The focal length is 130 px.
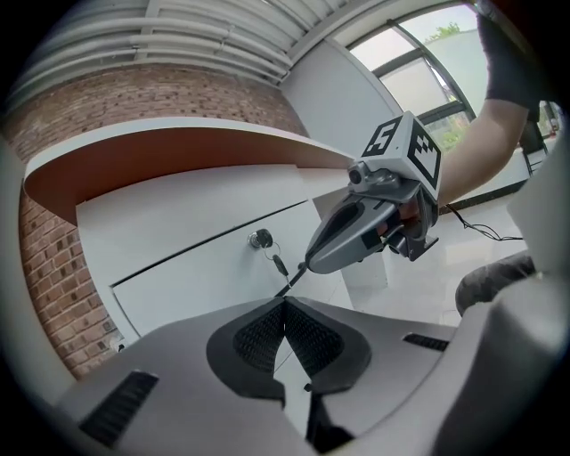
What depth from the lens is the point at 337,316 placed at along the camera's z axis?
0.07 m

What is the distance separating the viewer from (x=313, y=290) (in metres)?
0.23

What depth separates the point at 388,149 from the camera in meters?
0.10

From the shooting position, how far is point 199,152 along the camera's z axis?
0.11 m

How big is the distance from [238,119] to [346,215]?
130.9 cm

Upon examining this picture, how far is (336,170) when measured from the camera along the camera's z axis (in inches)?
18.49

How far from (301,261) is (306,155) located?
19.9 centimetres

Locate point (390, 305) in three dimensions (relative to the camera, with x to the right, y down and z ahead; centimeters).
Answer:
(57.4, 41.6, 56.8)

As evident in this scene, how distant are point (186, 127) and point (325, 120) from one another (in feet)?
6.83

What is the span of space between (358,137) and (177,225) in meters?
1.95

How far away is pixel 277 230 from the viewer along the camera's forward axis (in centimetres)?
20.4

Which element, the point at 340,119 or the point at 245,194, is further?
the point at 340,119

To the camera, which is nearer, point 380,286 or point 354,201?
point 354,201

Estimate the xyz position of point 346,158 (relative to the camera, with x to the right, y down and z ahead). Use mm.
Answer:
(196, -227, 385)

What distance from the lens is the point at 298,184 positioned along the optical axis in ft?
0.82

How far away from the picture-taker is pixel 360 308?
2.168 ft

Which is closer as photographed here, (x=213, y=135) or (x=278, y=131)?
(x=213, y=135)
